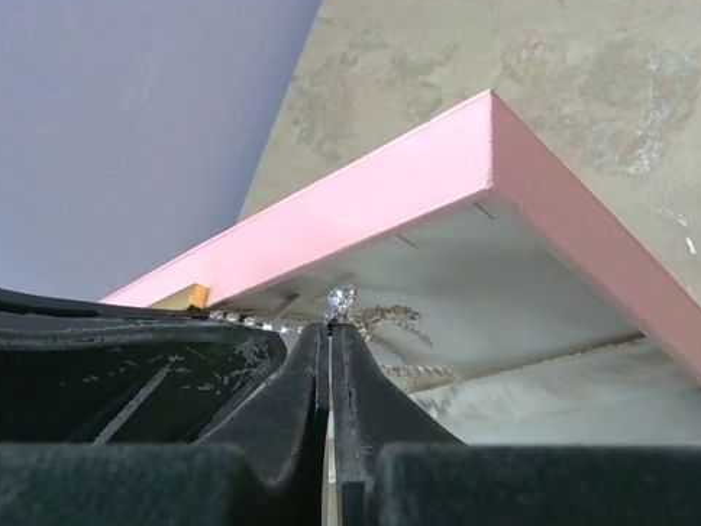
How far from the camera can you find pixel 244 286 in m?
0.173

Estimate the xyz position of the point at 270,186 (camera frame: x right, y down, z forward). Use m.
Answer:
(-0.079, -0.075, 0.615)

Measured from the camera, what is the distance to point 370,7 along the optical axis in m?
0.571

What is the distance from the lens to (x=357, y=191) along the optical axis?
0.504 ft

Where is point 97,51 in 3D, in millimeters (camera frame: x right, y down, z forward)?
(-223, -186, 549)

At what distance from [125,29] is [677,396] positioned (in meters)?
0.527

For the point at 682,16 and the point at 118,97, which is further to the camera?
the point at 118,97

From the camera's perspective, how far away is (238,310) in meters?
0.184

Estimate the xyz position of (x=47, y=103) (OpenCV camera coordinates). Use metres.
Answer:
(-0.262, -0.137, 0.536)

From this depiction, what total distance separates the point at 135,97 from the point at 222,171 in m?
0.112

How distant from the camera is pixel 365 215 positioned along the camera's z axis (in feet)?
0.486

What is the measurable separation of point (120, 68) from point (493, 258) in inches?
20.04

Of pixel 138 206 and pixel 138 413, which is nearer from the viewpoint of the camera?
pixel 138 413

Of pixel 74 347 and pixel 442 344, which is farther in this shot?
pixel 442 344

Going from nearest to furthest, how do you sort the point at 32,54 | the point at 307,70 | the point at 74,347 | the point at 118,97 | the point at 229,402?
the point at 74,347 → the point at 229,402 → the point at 32,54 → the point at 118,97 → the point at 307,70

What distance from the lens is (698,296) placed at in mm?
320

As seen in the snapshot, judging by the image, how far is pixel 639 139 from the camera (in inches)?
14.25

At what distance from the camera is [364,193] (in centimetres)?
15.2

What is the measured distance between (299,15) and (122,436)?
0.577 metres

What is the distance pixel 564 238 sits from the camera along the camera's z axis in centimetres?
14.4

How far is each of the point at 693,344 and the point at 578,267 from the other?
71 millimetres

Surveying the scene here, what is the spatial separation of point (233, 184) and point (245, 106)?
0.081 m

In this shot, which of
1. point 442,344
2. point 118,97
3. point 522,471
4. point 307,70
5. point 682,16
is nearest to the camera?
point 522,471
